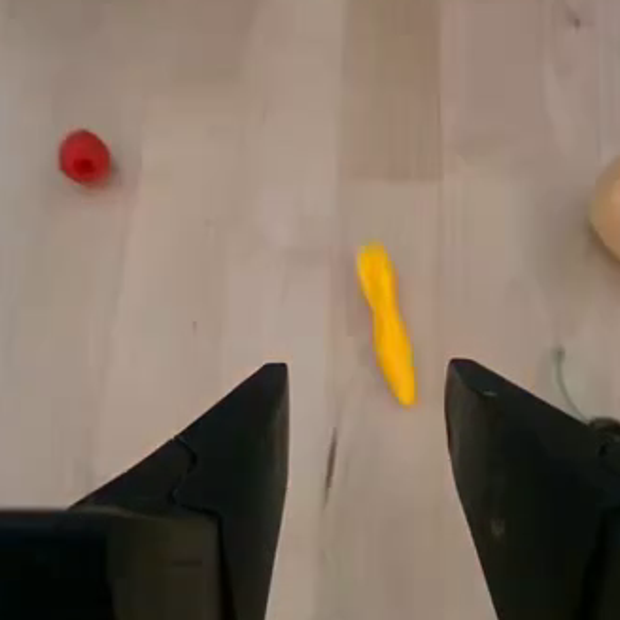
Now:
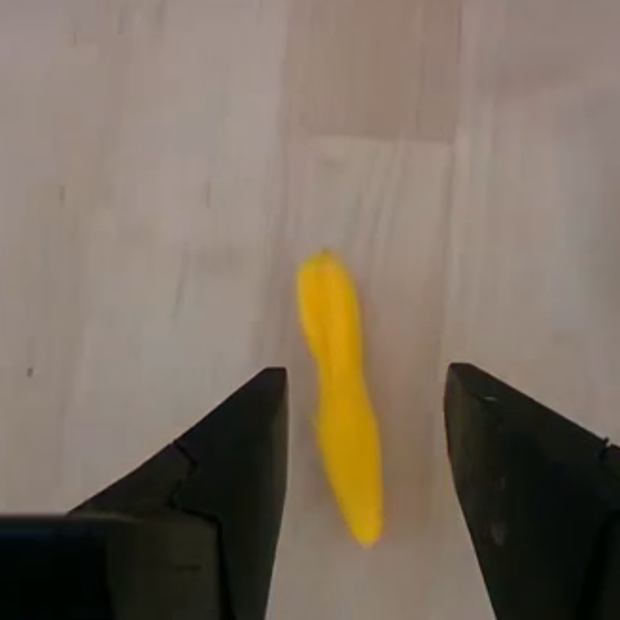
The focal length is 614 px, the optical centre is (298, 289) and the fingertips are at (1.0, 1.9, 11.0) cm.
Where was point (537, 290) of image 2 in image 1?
[496, 260]
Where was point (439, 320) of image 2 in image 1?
[440, 280]
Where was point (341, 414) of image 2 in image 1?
[388, 332]
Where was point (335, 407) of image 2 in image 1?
[384, 328]
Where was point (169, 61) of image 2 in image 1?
[270, 140]
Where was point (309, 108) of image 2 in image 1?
[353, 163]
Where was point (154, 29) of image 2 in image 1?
[260, 122]
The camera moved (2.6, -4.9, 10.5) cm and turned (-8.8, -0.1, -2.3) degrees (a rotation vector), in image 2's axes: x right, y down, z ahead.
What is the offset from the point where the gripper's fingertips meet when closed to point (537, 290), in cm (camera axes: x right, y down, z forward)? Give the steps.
Match in image 1: (496, 260)
Lens distortion: small
With the camera's turn undone = (496, 260) rotated by (8.8, 0.1, 2.3) degrees = (504, 172)
Parallax in y = 172 - 290 = -118 px
Pixels from centre = 172 - 289 = -117 px
Depth = (focal length * move down - pixels from centre * move ahead) / parallax = (614 * (-4.9) - (-117) * 10.5) / (-118) = (-3008.6 - (-1228.5)) / (-118) = -1780.1 / (-118) = 15.1 cm
Right of the camera = (x - centre x) * depth / focal length = (537 - 298) * 15.1 / 614 = 5.9 cm
Down from the camera = (y - centre y) * depth / focal length = (290 - 289) * 15.1 / 614 = 0.0 cm
From the fingertips = (right, down, depth) - fingertips = (5.9, 0.0, 15.1) - (1.0, 1.9, 11.0) = (4.9, -1.9, 4.1) cm
Between the fingers? no
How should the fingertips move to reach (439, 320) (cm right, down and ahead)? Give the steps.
Match in image 1: (440, 280)
Lens distortion: small
With the camera's turn undone = (440, 280) rotated by (8.8, 0.1, 2.3) degrees = (445, 191)
Parallax in y = 191 - 320 = -129 px
Pixels from centre = 191 - 289 = -98 px
Depth = (focal length * move down - pixels from centre * move ahead) / parallax = (614 * (-4.9) - (-98) * 10.5) / (-129) = (-3008.6 - (-1029)) / (-129) = -1979.6 / (-129) = 15.3 cm
Right of the camera = (x - centre x) * depth / focal length = (439 - 298) * 15.3 / 614 = 3.5 cm
Down from the camera = (y - centre y) * depth / focal length = (320 - 289) * 15.3 / 614 = 0.8 cm
From the fingertips = (right, down, depth) - fingertips = (3.5, 0.8, 15.3) - (1.0, 1.9, 11.0) = (2.5, -1.1, 4.3) cm
Between the fingers? no
